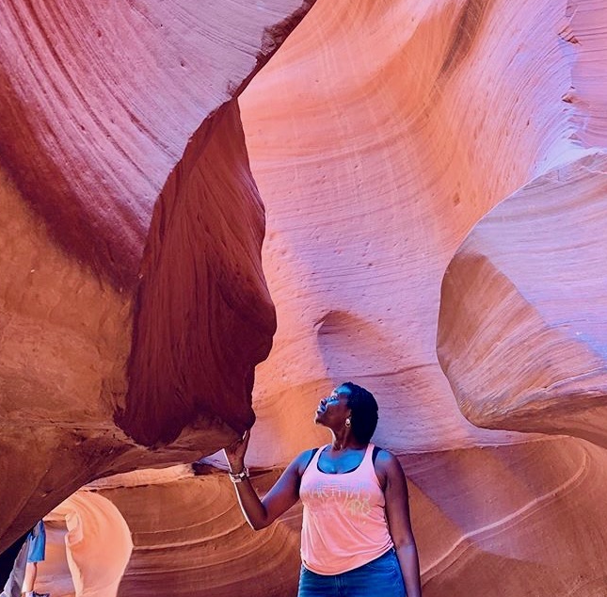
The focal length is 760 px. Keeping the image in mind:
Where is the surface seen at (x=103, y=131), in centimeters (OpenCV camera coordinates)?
(-37, -31, 140)

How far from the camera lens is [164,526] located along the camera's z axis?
3753 millimetres

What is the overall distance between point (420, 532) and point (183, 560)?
1.18 m

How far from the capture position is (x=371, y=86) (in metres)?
3.99

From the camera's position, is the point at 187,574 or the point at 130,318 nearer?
the point at 130,318

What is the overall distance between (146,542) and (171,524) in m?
0.15

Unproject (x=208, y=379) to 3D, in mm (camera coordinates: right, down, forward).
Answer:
(-258, 221, 2065)

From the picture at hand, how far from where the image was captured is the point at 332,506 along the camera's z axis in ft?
6.37

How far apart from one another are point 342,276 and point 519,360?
6.39 ft

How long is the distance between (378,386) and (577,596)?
115 cm

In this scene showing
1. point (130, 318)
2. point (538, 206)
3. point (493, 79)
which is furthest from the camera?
point (493, 79)

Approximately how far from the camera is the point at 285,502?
7.09 ft

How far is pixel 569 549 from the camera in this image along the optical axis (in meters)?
2.85

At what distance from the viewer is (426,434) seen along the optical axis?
3236 mm

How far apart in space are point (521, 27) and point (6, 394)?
7.54 feet

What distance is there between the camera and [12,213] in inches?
49.1

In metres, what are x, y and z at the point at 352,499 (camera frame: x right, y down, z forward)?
(0.12, 0.51, 1.93)

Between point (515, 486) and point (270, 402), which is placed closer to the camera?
point (515, 486)

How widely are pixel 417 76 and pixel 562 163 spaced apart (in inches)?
70.5

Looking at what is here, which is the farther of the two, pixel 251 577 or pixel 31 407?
pixel 251 577

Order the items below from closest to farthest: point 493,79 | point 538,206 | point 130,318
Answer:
point 130,318 < point 538,206 < point 493,79

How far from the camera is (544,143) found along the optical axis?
2432 millimetres

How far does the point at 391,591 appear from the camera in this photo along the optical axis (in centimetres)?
182
